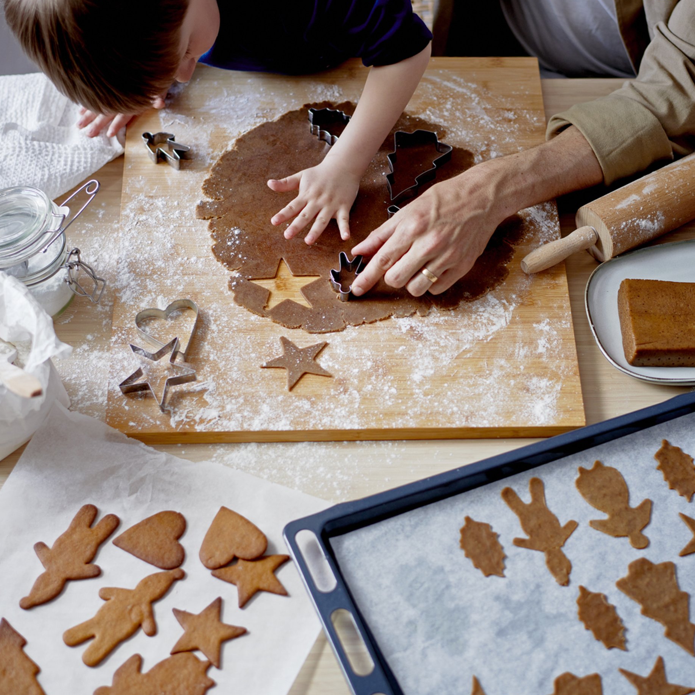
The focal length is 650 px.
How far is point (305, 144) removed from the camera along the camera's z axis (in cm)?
116

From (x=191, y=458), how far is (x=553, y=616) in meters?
0.49

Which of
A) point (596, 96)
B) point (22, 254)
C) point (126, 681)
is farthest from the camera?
point (596, 96)

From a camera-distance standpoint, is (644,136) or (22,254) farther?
(644,136)

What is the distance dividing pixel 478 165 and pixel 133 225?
58 cm

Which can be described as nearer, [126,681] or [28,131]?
[126,681]

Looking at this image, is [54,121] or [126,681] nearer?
[126,681]

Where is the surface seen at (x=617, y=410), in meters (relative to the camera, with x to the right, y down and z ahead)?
(0.38, 0.09, 0.91)

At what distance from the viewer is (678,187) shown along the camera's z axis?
992 millimetres

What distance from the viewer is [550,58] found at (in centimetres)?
150

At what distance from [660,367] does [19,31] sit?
37.9 inches

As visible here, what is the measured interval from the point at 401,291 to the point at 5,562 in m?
0.65

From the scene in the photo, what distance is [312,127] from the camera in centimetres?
116

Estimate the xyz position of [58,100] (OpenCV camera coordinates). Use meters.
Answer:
(-0.54, -0.46, 1.20)

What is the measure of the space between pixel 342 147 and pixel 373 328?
12.9 inches

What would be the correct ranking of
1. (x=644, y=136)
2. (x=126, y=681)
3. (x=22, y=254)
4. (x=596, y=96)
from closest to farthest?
(x=126, y=681) < (x=22, y=254) < (x=644, y=136) < (x=596, y=96)

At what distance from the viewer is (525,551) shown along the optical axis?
774 millimetres

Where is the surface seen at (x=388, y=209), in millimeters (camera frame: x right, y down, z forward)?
(68, -231, 1080)

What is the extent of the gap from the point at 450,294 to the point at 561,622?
48cm

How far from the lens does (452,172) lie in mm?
1125

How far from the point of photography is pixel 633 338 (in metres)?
0.91

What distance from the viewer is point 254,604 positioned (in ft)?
2.49

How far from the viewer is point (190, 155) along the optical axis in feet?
3.76
